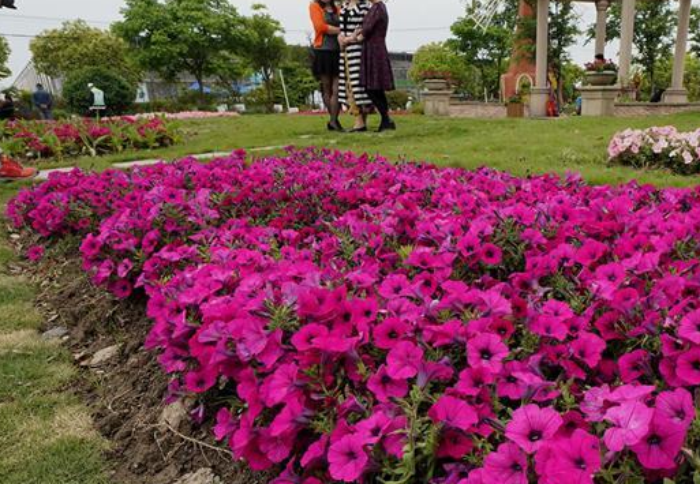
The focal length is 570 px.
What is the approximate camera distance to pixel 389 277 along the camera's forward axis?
7.20 ft

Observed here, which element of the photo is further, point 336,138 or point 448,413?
point 336,138

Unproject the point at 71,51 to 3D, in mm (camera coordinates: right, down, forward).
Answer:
(-20474, -14117, 50228)

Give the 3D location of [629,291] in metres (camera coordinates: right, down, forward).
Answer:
(0.96, 0.16, 1.83)

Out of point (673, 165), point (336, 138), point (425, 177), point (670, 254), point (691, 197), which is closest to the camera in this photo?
point (670, 254)

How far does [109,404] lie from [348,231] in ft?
4.73

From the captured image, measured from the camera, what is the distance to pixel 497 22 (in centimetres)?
3753

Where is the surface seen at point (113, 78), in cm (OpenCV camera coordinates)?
(-1115, -778, 3182)

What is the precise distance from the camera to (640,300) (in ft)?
5.86

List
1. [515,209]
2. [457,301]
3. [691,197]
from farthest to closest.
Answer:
[691,197]
[515,209]
[457,301]

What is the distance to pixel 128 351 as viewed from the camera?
3.22 metres

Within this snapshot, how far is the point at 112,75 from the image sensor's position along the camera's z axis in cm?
3271

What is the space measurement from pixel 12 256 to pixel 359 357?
15.1 ft

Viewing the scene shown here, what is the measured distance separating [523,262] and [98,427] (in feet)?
6.64

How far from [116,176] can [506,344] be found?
15.6 feet

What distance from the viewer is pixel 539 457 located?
1120 millimetres

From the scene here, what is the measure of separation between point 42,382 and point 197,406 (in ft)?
3.45

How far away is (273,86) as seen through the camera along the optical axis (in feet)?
167

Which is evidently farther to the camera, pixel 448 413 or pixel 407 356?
pixel 407 356

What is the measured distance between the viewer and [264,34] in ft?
170

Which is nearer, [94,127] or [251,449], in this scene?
[251,449]

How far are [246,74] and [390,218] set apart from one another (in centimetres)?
5131

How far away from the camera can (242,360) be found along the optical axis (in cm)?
202
